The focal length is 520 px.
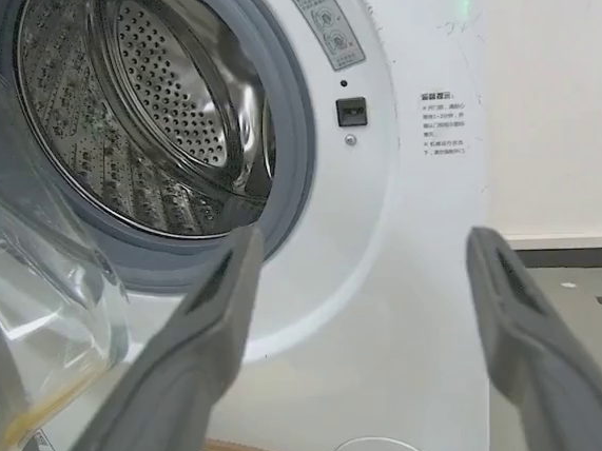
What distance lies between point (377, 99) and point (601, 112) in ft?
1.957

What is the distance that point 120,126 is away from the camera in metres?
0.839

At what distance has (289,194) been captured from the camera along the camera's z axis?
1.402 feet

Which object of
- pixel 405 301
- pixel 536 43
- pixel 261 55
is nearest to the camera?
pixel 261 55

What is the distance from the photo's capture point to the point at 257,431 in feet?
1.843

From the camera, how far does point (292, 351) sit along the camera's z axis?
1.616ft

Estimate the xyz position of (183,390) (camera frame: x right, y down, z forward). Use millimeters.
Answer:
(-16, 23, 75)

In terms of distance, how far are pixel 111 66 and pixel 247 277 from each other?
820mm

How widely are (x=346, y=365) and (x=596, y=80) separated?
24.25 inches

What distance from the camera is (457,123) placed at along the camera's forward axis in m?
0.348

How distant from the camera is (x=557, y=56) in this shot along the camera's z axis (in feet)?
2.489

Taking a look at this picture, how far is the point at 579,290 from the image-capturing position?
0.873 m

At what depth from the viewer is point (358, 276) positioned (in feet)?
1.443

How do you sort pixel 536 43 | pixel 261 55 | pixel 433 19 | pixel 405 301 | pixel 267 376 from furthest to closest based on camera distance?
1. pixel 536 43
2. pixel 267 376
3. pixel 405 301
4. pixel 261 55
5. pixel 433 19

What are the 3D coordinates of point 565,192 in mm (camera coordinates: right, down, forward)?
(460, -58, 855)

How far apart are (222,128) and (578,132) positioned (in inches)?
22.79

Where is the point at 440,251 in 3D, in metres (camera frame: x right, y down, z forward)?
(0.110, 0.021, 0.401)

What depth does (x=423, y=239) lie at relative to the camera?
0.400 metres

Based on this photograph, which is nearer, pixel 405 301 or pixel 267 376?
pixel 405 301

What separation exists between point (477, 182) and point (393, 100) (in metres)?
0.085

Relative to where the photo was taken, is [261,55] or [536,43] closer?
[261,55]

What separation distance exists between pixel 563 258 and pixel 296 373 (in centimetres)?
64.3
